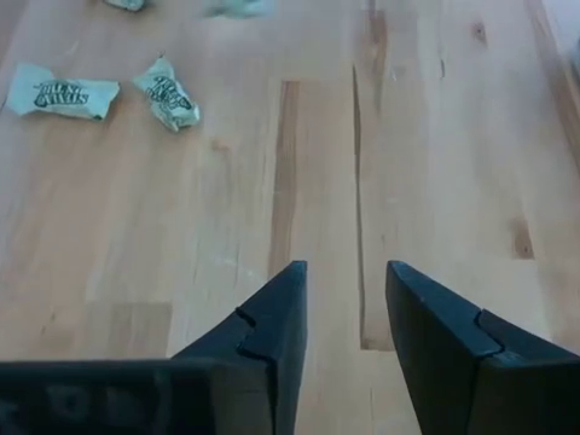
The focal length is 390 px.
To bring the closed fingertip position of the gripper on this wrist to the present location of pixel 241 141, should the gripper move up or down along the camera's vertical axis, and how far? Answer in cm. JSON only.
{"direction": "up", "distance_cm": 6.0}

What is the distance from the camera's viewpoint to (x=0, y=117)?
239 millimetres

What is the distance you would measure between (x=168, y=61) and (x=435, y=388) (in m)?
0.24

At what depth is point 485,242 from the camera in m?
0.19

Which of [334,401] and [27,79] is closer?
[334,401]

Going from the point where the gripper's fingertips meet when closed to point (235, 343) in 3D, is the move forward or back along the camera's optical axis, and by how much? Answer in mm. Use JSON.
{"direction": "back", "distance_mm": 45}

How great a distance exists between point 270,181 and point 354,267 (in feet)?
0.21

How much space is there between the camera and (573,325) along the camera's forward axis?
17.0 cm

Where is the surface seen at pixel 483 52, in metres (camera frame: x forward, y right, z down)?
(0.239, 0.123, -0.104)

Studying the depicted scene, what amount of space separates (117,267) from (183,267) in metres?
0.03

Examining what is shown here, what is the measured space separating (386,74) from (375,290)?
0.13 m

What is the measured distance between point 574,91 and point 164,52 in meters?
0.25

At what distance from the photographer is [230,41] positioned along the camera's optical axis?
25.3 cm

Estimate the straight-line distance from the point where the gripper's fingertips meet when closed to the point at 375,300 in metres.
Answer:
0.08

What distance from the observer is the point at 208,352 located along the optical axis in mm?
61

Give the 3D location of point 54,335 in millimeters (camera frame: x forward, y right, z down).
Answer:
(186, -107, 54)

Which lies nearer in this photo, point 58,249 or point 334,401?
point 334,401

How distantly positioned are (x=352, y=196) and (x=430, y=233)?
0.145 feet

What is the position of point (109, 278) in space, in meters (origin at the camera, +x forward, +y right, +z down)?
(0.195, -0.086, 0.029)

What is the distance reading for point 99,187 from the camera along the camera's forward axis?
21.6cm

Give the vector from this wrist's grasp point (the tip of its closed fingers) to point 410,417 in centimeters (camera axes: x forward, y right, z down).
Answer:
(5.3, 3.2, 6.6)

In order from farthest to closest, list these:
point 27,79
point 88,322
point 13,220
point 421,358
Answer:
point 27,79 → point 13,220 → point 88,322 → point 421,358

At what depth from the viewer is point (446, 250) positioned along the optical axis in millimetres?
189

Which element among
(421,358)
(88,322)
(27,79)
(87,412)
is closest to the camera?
(87,412)

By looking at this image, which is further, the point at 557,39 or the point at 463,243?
the point at 557,39

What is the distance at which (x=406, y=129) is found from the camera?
8.61 inches

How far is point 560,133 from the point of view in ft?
0.69
